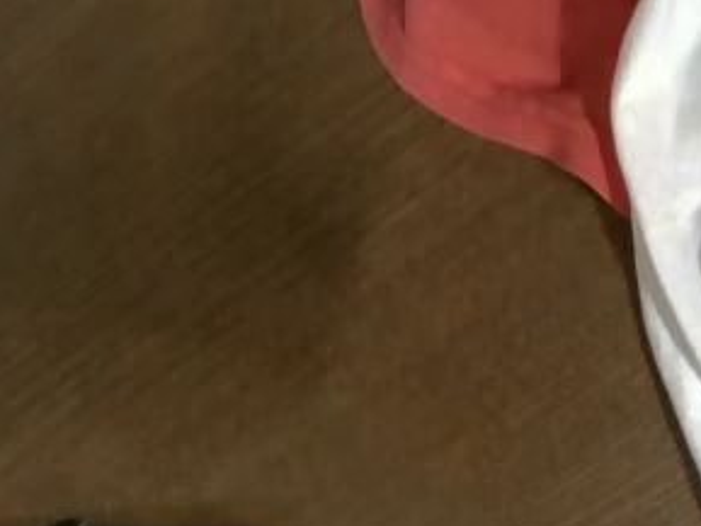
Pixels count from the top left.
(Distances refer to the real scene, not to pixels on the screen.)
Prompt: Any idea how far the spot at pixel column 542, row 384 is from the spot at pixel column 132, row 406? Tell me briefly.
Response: approx 12.2 centimeters

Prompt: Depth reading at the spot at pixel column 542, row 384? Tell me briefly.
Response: Around 21.2 centimeters.

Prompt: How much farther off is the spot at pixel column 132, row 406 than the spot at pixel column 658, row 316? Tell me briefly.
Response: Just about 4.9 centimeters.

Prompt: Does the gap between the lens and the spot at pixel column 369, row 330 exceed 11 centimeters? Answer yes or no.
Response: yes

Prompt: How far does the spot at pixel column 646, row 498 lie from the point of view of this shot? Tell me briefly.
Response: Approximately 20.3 centimeters.

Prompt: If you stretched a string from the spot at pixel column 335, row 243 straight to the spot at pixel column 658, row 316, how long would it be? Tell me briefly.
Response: 9.3 centimeters or so.

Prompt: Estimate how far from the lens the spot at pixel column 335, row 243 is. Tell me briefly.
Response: It's about 23.0 centimeters away.

